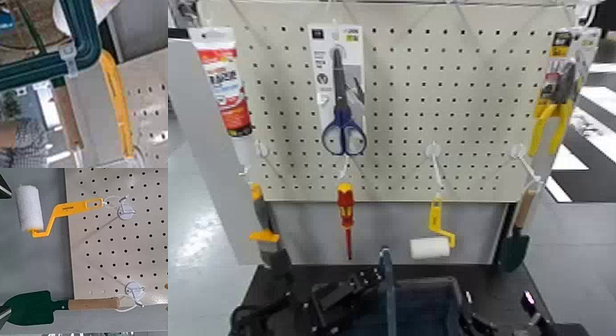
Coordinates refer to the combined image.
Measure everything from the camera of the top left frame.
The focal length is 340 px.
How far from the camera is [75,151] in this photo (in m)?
0.453

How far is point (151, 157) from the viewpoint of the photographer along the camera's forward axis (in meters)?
0.433

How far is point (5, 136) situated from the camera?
89.9 centimetres

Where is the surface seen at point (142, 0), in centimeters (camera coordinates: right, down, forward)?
(7.3, -10.3, 41.9)

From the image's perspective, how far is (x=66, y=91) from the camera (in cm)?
45.0

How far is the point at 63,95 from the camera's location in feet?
1.468

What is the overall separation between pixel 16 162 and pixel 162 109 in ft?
2.130

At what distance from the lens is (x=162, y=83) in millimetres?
363

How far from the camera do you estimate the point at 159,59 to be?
1.175 ft

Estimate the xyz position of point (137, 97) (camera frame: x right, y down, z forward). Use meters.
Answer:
(0.069, 0.017, 0.426)

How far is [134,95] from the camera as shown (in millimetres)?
435

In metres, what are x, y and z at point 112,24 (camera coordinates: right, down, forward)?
(0.044, -0.089, 0.509)

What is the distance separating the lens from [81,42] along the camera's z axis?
0.169 meters
